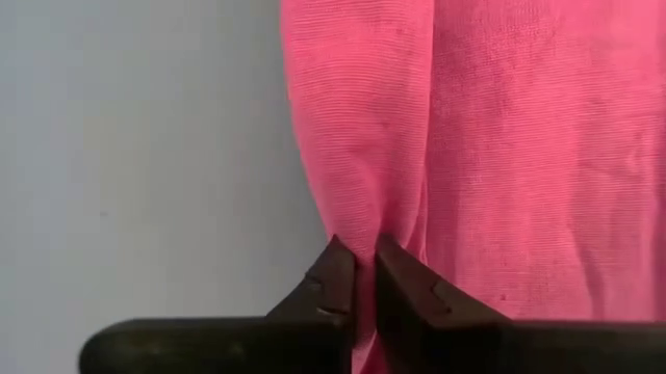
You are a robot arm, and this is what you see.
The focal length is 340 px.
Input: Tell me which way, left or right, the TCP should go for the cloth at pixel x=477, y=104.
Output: right
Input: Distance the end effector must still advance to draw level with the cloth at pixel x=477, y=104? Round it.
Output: 0.02m
